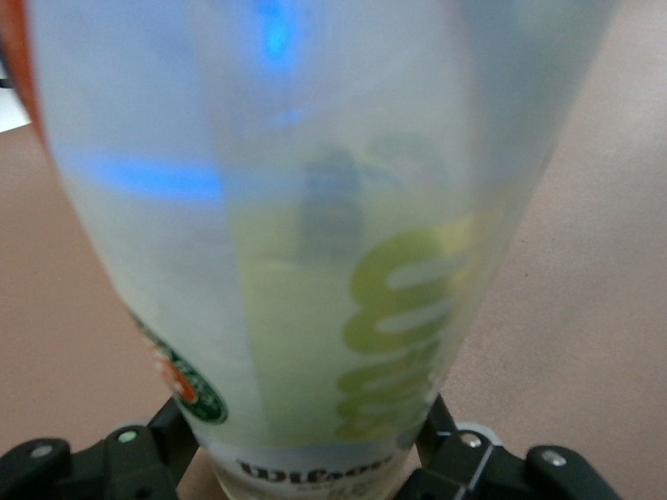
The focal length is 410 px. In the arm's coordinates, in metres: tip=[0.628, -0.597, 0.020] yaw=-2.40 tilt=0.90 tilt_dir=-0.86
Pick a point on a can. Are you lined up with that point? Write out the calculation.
Can: at (313, 260)
Spot straight below the gripper: (312, 426)
Error right in the picture ≈ 0.004 m
Error up in the picture ≈ -0.035 m, ignoring height (the point only appears above the landing spot because of the viewpoint)
Picture right, in the arm's axes = (cos(yaw), sin(yaw)) = (cos(-2.40), sin(-2.40)) = (-0.737, -0.675)
Picture up, in the arm's axes = (-sin(yaw), cos(yaw)) = (0.675, -0.737)
Move = error right × picture right + error up × picture up = 0.004 × (-0.737, -0.675) + (-0.035) × (0.675, -0.737) = (-0.027, 0.023) m
Target = tip + move = (0.628, -0.597) + (-0.027, 0.023) = (0.601, -0.574) m
Length of the move = √((-0.027)² + 0.023²) = 0.035 m
Lined up (within 0.02 m)? 0.035 ≥ 0.02, so no
